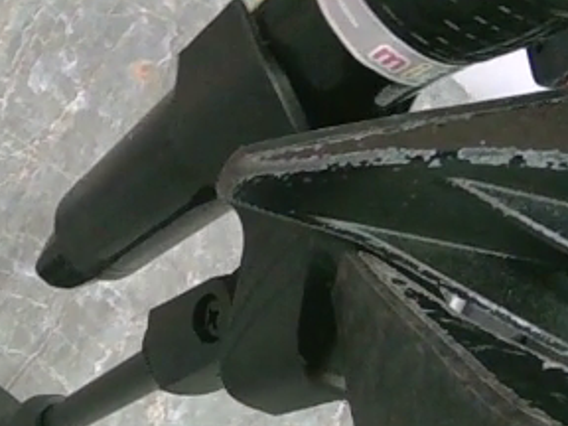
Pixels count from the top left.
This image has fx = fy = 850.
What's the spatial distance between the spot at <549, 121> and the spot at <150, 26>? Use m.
0.488 m
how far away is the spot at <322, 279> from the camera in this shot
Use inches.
6.3 in
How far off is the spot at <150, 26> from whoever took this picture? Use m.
0.586 m
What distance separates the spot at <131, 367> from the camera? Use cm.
23.1 cm
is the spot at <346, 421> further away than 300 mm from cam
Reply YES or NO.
YES
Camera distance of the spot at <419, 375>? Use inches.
4.2 in
